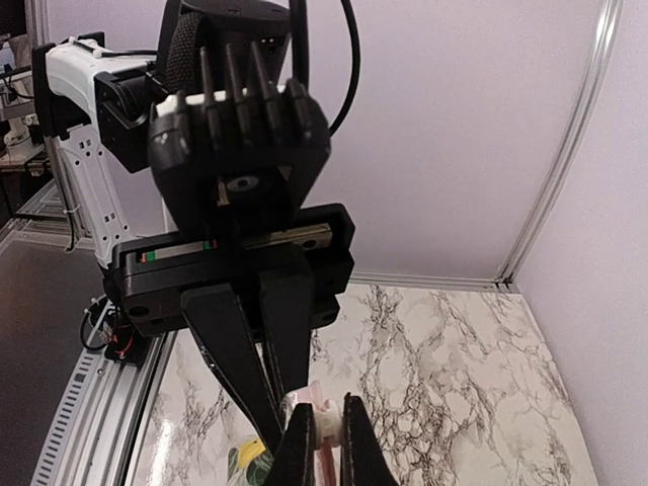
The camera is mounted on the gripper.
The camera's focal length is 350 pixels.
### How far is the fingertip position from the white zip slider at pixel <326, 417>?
0.3cm

